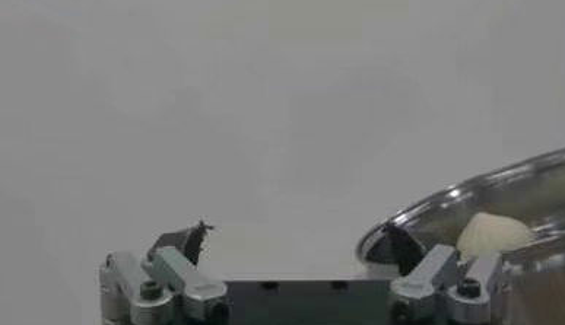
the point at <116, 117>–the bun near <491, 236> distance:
52.2 cm
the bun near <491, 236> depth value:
46.6 cm
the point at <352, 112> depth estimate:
76.0 cm
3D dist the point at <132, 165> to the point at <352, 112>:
34.6 cm
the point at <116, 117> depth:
70.4 cm
